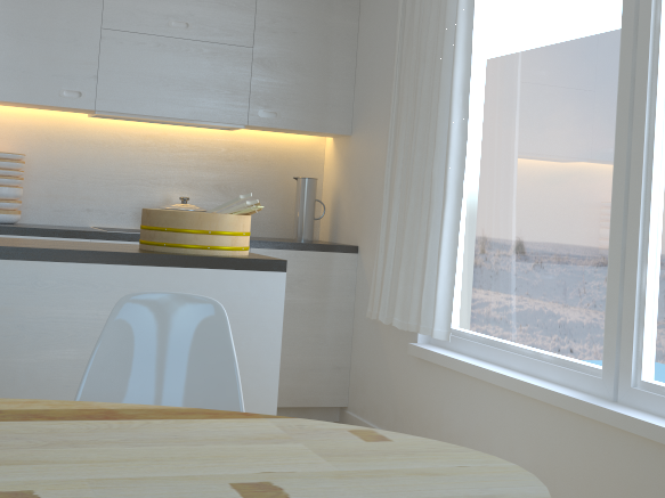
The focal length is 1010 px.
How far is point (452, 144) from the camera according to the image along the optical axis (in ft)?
14.2

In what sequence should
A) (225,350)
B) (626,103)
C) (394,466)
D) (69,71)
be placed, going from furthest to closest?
(69,71) > (626,103) > (225,350) > (394,466)

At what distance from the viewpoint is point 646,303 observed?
3350mm

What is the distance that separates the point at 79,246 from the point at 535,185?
70.8 inches

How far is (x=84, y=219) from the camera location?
17.8 ft

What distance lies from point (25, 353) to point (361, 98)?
2866 mm

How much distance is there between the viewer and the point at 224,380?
7.77ft

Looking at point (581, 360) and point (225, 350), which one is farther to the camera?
point (581, 360)

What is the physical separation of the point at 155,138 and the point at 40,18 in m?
0.95

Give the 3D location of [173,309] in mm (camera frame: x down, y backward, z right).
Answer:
(142, -2416, -377)

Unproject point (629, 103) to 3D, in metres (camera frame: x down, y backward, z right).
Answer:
(-0.50, -3.43, 1.01)

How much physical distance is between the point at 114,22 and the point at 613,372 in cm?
302

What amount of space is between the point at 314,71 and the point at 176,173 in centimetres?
96

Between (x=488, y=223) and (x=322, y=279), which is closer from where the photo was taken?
(x=488, y=223)

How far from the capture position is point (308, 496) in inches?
55.4

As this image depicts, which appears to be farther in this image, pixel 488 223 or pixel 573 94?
pixel 488 223

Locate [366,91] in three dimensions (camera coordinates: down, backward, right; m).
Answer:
(-0.85, -5.38, 0.18)

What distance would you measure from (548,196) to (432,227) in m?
0.63

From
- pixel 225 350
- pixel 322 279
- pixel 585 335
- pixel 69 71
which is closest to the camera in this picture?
pixel 225 350

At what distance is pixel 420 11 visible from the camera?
4649 mm

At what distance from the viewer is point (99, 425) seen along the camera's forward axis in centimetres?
174

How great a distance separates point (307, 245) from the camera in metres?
5.28

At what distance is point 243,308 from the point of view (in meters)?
3.29
